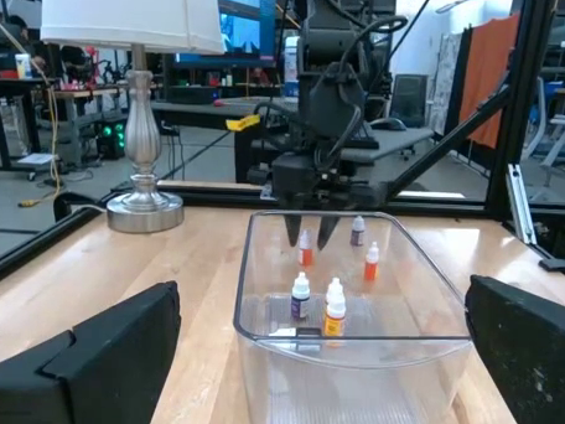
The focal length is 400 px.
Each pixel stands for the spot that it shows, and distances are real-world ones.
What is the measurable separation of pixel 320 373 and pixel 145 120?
0.518m

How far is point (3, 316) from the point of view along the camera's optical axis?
0.413 metres

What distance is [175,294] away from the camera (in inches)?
4.02

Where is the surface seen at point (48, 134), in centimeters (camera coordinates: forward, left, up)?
(426.3, 249.0, 82.5)

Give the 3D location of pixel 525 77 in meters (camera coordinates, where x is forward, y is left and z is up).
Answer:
(0.652, -0.398, 0.220)

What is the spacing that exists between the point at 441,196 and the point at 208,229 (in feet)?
1.542

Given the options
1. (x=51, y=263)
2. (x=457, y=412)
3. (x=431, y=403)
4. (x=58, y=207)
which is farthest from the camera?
(x=58, y=207)

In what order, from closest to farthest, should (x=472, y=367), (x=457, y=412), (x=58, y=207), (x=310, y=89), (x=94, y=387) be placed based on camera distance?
(x=94, y=387) < (x=457, y=412) < (x=472, y=367) < (x=310, y=89) < (x=58, y=207)

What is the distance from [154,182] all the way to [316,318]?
1.327 feet

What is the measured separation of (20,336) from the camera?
15.13 inches

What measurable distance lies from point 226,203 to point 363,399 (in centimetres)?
56.2

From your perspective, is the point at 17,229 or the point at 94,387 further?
the point at 17,229

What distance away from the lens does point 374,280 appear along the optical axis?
44.5 cm

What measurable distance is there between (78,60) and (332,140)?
415.6 centimetres

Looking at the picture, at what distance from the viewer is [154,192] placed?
68.6 cm

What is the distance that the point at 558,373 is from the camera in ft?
0.244

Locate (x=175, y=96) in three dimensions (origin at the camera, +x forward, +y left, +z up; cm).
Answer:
(136.3, 36.3, 39.2)

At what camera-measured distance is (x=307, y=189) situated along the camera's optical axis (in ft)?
1.501

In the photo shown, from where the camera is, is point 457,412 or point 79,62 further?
point 79,62

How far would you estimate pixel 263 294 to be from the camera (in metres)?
0.451

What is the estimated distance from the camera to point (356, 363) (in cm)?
24.4

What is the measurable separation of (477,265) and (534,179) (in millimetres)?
3885

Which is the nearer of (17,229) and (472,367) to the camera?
(472,367)
